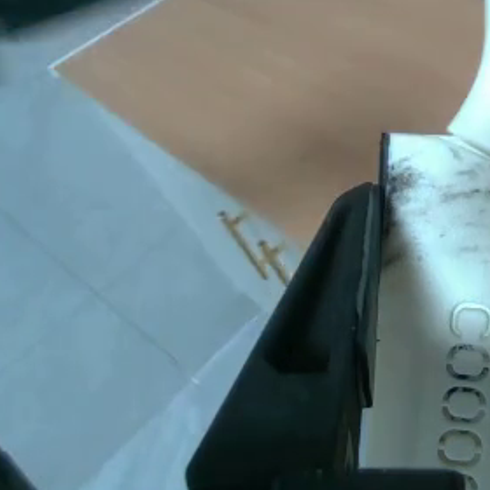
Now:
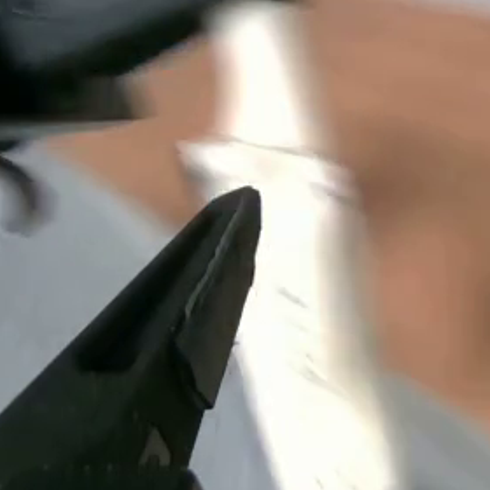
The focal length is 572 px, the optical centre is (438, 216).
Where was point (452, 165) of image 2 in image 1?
hidden
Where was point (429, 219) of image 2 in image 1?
hidden
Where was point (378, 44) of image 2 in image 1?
out of view
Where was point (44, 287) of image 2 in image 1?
[65, 215]
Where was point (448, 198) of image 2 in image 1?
hidden
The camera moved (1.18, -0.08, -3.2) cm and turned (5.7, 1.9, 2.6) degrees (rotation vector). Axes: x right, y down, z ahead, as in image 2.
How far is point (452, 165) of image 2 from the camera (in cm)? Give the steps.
Match in image 1: hidden, so can't triangulate
Depth by eye ≈ 71.7 cm
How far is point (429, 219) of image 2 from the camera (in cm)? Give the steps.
Match in image 1: hidden, so can't triangulate
Depth by eye ≈ 65.7 cm
